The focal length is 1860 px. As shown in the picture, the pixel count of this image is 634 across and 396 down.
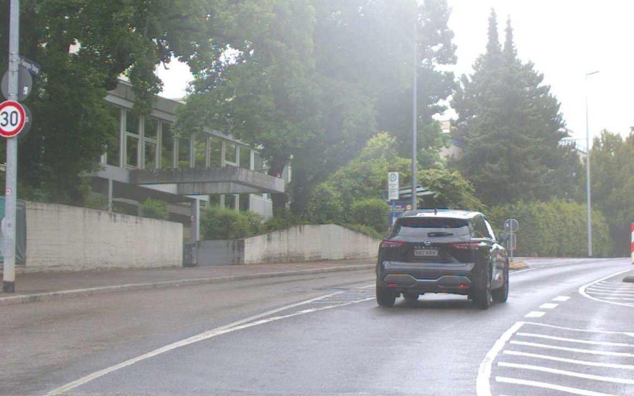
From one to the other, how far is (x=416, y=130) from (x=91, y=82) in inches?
1044

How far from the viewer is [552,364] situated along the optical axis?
18.1 m

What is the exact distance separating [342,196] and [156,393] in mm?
63485

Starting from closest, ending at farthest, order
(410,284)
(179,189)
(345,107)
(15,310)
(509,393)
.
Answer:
(509,393)
(15,310)
(410,284)
(179,189)
(345,107)

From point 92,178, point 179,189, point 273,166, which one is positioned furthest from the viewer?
point 273,166

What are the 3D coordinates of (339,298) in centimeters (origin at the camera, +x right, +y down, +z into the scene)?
(38, 168, 3139)

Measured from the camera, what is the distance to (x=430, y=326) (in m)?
24.0

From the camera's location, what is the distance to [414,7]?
61932 mm

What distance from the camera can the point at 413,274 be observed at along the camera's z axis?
2931cm

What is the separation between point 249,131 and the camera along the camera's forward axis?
6967 centimetres

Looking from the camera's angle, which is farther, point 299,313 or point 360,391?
point 299,313

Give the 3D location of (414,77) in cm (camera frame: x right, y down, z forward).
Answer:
(326, -399, 6228)

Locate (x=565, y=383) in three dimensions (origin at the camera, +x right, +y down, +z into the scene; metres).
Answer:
(2.13, 1.58, 16.02)

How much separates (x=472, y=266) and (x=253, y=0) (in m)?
13.0

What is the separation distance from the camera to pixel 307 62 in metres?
51.0

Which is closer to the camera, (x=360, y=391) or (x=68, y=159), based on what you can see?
(x=360, y=391)

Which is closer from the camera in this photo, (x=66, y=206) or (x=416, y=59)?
(x=66, y=206)

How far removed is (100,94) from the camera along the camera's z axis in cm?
4454

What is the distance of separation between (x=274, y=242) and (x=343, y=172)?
1059cm

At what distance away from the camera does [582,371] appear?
1737 centimetres

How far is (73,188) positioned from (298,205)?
1783 cm

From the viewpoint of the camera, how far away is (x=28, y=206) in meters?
40.6

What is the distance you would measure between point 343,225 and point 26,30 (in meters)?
30.3
